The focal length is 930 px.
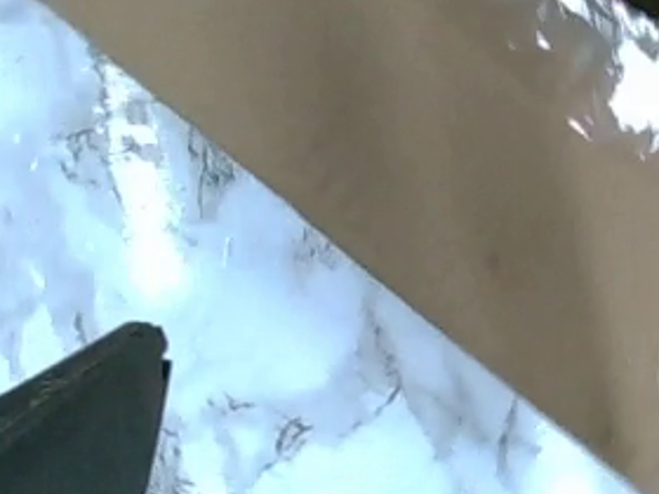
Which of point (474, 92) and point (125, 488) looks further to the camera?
point (474, 92)

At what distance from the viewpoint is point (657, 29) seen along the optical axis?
195 millimetres

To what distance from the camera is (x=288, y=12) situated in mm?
204

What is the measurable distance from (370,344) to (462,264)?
0.363 feet

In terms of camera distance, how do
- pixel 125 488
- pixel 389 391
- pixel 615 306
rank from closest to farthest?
1. pixel 125 488
2. pixel 615 306
3. pixel 389 391

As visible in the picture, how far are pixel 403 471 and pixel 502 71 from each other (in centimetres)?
15.0

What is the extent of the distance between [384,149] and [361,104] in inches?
0.44

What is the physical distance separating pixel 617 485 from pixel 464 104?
156mm

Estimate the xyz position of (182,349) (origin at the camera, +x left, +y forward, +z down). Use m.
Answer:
(0.047, 0.310, 0.033)

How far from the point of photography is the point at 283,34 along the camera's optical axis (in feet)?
0.669

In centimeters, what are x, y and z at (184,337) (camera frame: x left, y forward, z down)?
(4.6, 31.0, 2.9)

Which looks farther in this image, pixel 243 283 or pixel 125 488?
pixel 243 283

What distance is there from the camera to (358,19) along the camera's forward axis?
0.203 m

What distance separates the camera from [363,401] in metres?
0.302

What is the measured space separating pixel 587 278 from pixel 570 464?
12.0cm

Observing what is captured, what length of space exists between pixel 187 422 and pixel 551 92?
0.560 feet

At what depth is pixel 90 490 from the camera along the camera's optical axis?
0.125 meters

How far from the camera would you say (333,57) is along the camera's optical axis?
20.3 cm

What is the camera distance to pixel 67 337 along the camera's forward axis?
0.314 metres

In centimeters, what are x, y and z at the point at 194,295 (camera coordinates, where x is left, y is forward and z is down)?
(4.3, 31.1, 1.6)

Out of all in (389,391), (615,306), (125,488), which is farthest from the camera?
(389,391)

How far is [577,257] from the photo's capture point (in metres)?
0.195

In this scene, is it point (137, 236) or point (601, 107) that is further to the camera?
point (137, 236)
